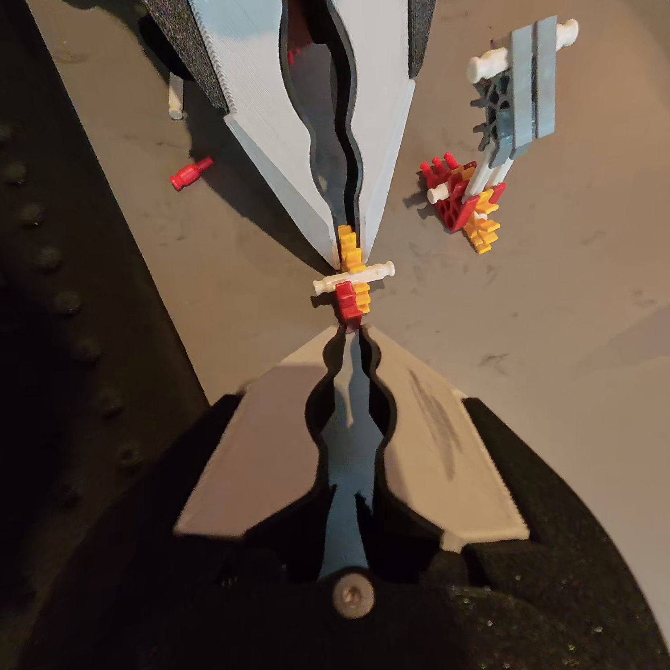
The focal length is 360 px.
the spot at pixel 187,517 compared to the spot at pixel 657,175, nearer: The spot at pixel 187,517
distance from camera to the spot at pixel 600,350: 14.8 cm
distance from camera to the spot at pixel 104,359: 14.1 cm
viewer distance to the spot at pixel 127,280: 15.5 cm
